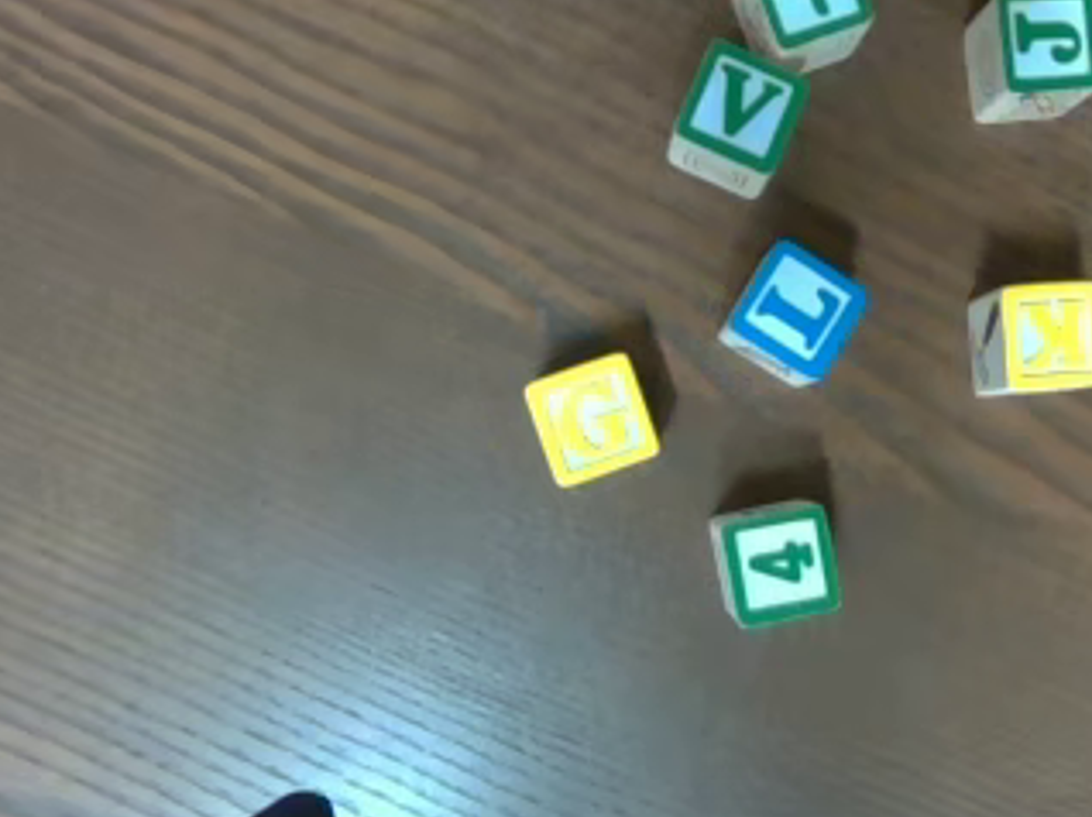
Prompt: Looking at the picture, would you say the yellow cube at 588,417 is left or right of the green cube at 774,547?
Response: Left.

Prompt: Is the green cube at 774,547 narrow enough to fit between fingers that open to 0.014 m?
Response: No.

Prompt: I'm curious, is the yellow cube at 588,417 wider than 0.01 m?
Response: Yes.

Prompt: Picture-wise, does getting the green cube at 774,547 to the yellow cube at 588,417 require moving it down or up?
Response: Up.

